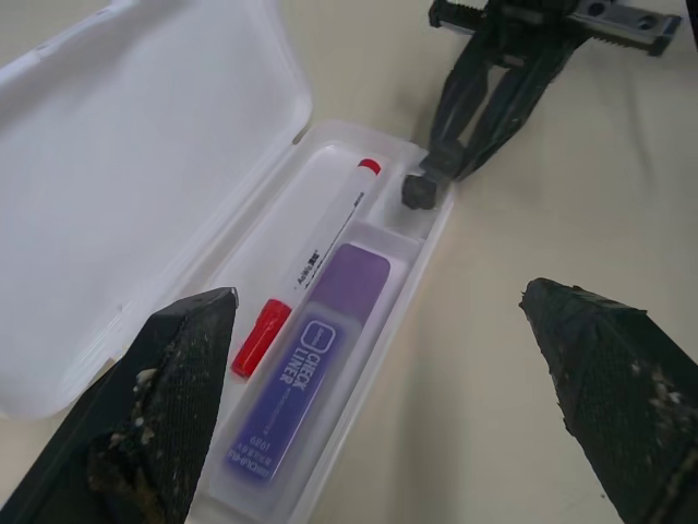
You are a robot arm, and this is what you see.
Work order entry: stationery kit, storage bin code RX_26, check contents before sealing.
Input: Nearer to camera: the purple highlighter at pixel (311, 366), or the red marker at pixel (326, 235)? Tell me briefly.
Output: I'd say the purple highlighter.
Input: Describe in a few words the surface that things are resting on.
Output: A plain cream-coloured tabletop
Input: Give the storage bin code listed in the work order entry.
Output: RX_26
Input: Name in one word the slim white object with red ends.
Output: Marker
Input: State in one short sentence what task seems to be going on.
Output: Robot grippers seem to be packing or unpacking a white pencil case.
